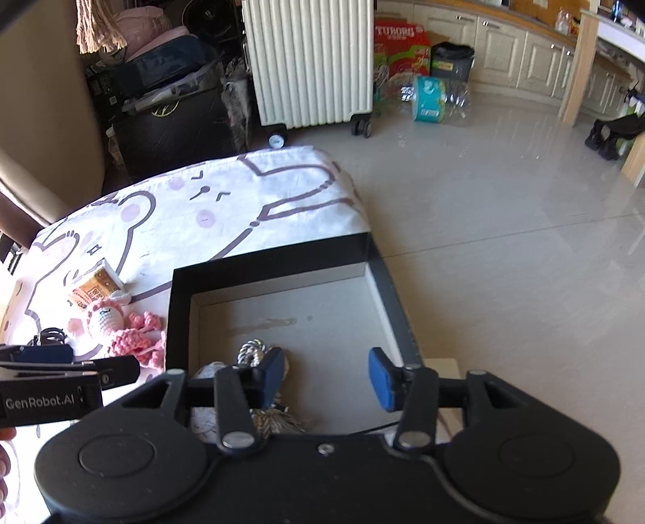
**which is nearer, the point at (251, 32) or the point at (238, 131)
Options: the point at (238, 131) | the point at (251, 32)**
the point at (251, 32)

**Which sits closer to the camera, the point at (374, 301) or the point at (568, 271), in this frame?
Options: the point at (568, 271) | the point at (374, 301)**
the point at (374, 301)

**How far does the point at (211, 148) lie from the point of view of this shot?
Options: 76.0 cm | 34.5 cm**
76.0 cm

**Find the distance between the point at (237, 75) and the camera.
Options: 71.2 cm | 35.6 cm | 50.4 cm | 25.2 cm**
71.2 cm

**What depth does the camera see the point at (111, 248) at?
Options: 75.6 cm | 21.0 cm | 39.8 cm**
39.8 cm

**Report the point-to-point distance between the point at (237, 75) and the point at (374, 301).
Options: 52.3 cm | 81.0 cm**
81.0 cm

